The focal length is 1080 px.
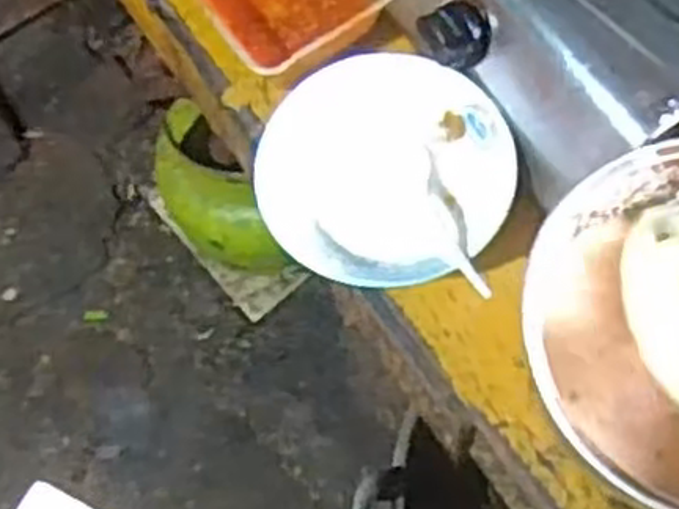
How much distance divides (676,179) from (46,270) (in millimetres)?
1002

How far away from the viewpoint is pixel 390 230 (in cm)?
69.6

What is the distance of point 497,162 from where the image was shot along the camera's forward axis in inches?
27.06

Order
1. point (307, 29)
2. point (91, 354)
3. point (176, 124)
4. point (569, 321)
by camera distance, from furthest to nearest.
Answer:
point (91, 354)
point (176, 124)
point (307, 29)
point (569, 321)

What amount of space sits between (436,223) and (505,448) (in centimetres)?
14.5

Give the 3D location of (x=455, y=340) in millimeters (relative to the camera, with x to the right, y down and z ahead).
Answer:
(74, 54, 700)

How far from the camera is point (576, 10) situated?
25.51 inches

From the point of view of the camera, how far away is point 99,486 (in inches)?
53.49

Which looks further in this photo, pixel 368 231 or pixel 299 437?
pixel 299 437

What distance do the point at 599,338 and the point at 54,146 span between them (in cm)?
104.6

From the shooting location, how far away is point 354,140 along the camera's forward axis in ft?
2.319

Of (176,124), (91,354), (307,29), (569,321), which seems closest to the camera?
(569,321)

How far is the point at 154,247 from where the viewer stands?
1.462 m

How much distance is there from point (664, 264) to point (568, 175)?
0.078m

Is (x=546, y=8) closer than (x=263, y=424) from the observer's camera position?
Yes

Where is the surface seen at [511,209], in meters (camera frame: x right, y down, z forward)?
(0.108, -0.029, 0.678)

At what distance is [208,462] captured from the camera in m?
1.343

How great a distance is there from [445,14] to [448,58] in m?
0.030

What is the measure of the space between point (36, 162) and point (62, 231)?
118 mm

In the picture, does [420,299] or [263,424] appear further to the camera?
[263,424]

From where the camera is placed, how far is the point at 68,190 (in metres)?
1.485

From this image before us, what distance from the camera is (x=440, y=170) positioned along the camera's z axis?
0.705m

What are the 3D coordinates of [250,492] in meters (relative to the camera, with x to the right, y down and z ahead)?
(-0.106, 0.282, 1.312)
